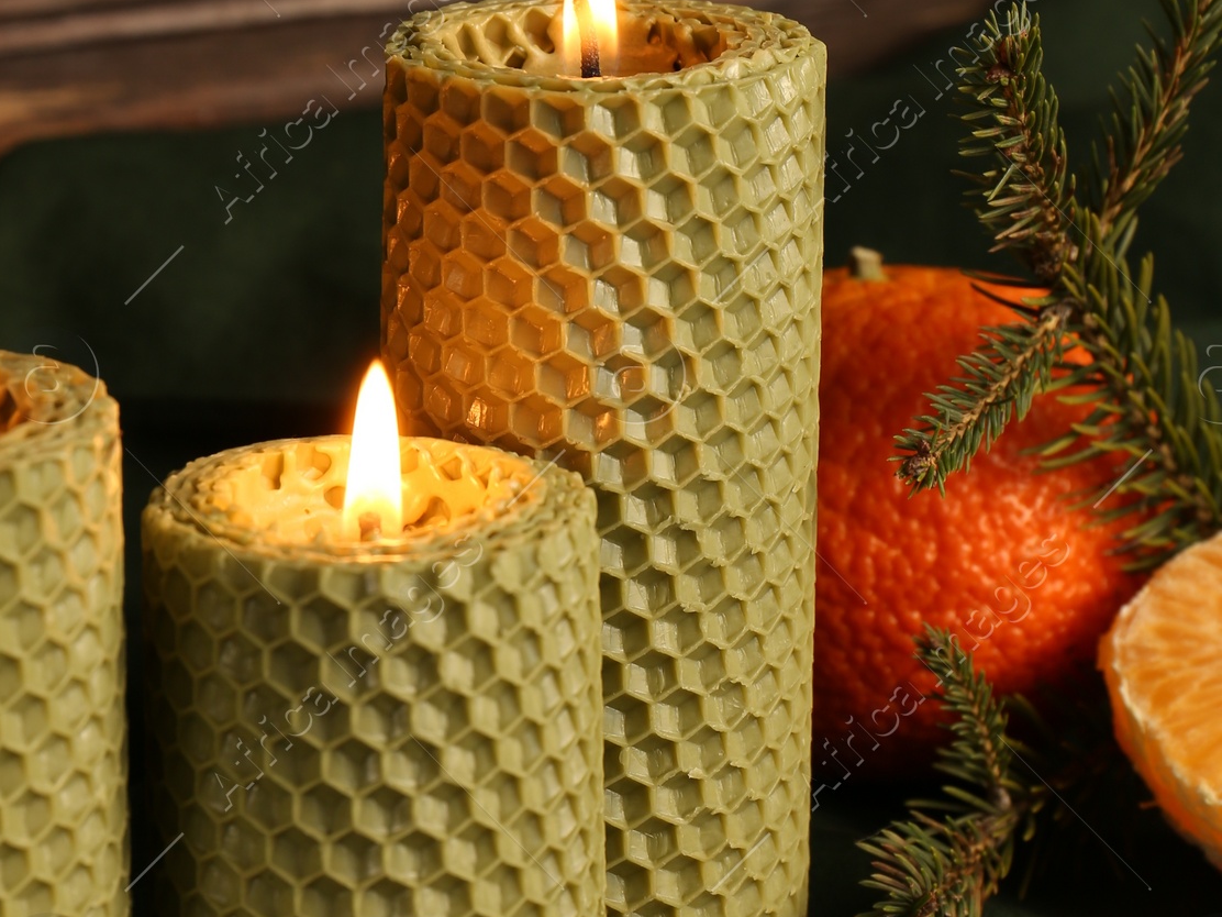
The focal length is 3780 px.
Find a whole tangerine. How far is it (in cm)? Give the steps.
Pixel: (946, 539)
Opposite edges: (914, 264), (930, 755)
Size in pixels = √((930 - 914)² + (755 - 264)²) = 491 px
Actual size ≈ 5.7 cm
Distance = focal length × actual size / size in pixels = 3780 × 5.7 / 491 = 43.9 cm
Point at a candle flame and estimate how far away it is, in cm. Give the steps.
Pixel: (374, 462)
Opposite edges: (374, 360), (374, 537)
Size in pixels = 537 - 360 = 177 px
Actual size ≈ 1.7 cm
Distance = focal length × actual size / size in pixels = 3780 × 1.7 / 177 = 36.3 cm
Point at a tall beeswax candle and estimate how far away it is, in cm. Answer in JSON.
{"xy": [662, 409], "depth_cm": 38.6}
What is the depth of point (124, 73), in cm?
54.9
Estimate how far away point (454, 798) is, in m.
0.356
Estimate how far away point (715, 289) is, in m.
0.387
